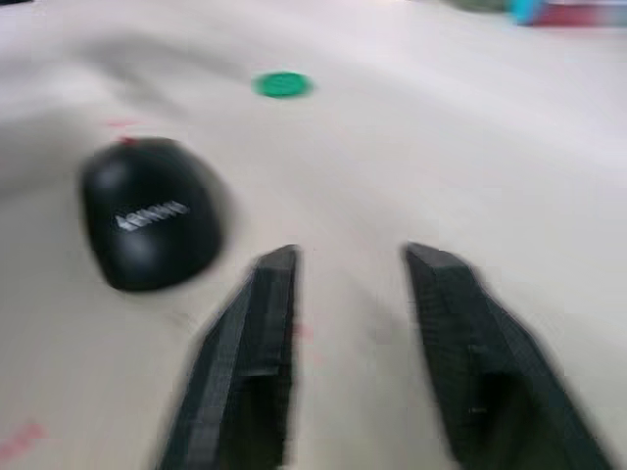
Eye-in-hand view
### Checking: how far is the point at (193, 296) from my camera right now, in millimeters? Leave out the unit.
178

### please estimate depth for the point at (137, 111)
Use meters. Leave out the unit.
0.313

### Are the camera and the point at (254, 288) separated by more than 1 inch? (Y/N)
Y.

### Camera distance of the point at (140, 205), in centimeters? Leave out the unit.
17.5

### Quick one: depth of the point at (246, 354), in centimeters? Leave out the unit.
6.3

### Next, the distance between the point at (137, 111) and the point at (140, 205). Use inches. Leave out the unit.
6.9

